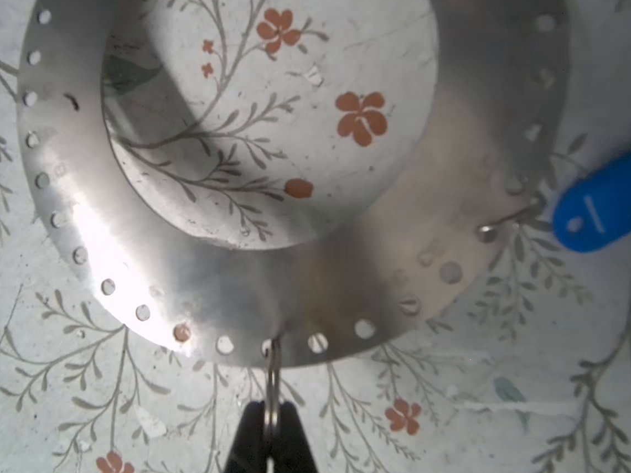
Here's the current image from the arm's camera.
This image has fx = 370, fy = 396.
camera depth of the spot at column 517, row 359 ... 14.3 centimeters
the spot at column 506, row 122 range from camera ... 11.6 centimeters
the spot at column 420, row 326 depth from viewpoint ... 14.0 centimeters
